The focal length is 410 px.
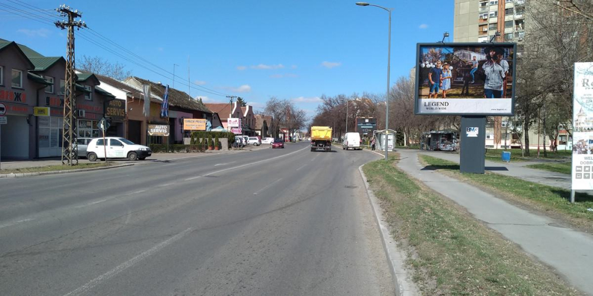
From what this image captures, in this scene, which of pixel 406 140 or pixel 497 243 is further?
pixel 406 140

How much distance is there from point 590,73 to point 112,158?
2742 cm

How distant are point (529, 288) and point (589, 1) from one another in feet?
47.6

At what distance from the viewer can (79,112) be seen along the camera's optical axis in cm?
3170

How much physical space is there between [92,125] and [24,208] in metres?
26.7

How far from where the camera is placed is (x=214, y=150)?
50969 mm

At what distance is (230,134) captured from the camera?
182 feet

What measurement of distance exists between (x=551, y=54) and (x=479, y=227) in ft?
48.7

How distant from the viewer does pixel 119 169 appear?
23062 mm

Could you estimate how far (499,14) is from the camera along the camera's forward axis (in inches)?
2739

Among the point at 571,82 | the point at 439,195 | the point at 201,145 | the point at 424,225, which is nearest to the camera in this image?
the point at 424,225

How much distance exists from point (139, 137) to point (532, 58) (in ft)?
123

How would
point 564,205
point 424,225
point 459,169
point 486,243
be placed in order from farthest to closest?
point 459,169, point 564,205, point 424,225, point 486,243

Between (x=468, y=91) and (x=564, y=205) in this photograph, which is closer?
(x=564, y=205)

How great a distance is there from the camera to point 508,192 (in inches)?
491

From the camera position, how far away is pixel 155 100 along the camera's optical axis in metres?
47.0

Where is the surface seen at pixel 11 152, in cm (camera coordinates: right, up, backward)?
(-1885, -29, -2739)

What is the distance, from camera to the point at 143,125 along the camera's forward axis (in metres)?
44.2

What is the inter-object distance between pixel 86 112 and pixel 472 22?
217 feet

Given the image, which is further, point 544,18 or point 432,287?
point 544,18

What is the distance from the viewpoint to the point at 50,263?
224 inches

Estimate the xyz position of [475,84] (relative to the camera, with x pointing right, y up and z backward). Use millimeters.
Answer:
(8379, 2950, -19344)

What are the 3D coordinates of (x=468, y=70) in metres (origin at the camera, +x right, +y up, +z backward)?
(7.98, 3.60, -19.25)
